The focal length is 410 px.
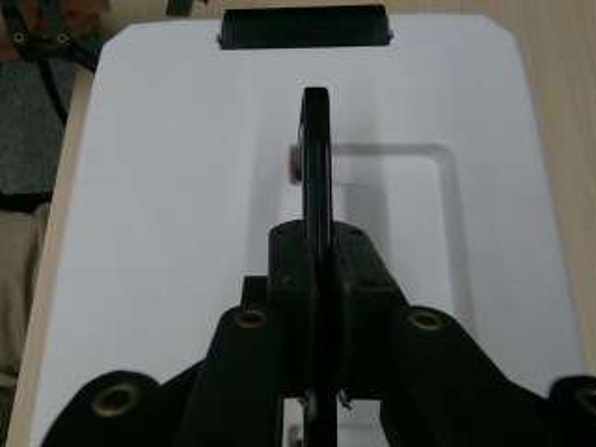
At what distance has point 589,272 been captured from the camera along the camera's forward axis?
0.923ft

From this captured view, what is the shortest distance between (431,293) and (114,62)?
0.148m

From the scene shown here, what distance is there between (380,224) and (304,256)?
54 millimetres

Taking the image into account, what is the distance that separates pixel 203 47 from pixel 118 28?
0.243 metres

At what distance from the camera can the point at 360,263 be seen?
0.083 metres

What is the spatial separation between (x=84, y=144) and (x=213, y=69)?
0.185ft

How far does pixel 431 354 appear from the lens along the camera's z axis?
0.204 ft

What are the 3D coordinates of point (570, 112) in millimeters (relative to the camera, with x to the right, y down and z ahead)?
(204, -83, 314)

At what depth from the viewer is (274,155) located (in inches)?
5.58

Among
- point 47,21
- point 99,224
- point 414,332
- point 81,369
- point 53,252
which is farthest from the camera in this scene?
point 53,252

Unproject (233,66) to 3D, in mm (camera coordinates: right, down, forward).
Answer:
(-25, -62, 157)

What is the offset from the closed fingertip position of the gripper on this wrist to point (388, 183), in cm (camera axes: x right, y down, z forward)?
(2.9, -2.2, 2.7)

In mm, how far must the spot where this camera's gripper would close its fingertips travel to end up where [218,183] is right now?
44

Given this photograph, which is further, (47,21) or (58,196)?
(58,196)

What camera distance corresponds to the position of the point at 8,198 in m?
0.464

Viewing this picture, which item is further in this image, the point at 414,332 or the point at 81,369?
the point at 81,369

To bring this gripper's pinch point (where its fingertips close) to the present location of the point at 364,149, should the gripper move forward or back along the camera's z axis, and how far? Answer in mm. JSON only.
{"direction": "forward", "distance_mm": 30}

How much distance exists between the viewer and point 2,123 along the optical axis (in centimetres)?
107.9

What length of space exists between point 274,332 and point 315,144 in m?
0.052

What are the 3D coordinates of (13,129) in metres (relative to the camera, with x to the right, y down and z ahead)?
(-0.794, -0.263, 1.074)

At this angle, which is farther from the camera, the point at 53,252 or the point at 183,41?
the point at 53,252

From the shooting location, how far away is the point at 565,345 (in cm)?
11.1

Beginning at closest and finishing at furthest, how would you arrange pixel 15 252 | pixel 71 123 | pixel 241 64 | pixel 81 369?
pixel 81 369, pixel 241 64, pixel 71 123, pixel 15 252

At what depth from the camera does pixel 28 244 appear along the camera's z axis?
365mm

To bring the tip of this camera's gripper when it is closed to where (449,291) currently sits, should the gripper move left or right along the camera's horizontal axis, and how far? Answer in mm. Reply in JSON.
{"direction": "right", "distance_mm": 45}

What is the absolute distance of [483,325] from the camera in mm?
115

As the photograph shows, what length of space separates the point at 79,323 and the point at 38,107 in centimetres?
123.5
